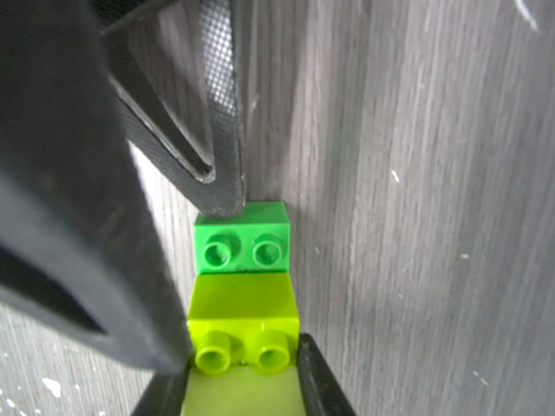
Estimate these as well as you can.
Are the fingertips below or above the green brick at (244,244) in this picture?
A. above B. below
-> B
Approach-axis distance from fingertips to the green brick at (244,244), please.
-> 1.5 cm.
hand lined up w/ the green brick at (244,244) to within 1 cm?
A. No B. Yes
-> A
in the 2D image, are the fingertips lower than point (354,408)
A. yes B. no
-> B
